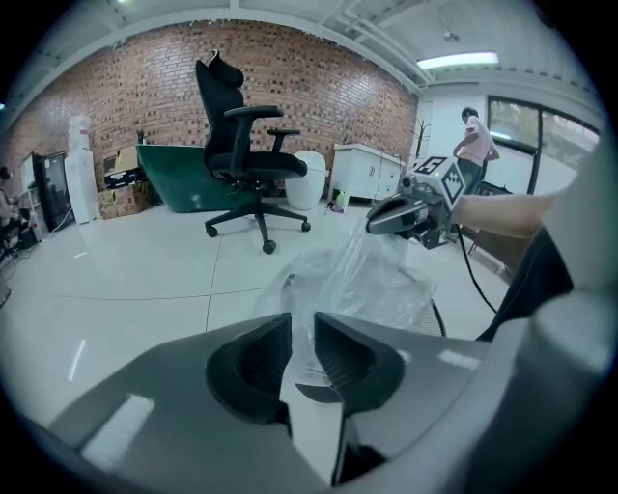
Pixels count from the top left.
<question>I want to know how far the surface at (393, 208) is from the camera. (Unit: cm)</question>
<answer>The depth is 24.6 cm.</answer>
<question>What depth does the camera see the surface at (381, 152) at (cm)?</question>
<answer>It's roughly 159.6 cm from the lens.</answer>
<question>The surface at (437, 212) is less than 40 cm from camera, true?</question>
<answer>Yes</answer>
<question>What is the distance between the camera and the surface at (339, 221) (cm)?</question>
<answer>The surface at (339, 221) sits about 129.9 cm away.</answer>
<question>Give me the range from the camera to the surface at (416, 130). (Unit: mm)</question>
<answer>That's 2052 mm.</answer>
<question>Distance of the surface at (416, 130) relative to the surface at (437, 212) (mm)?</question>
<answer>It's about 3610 mm.</answer>
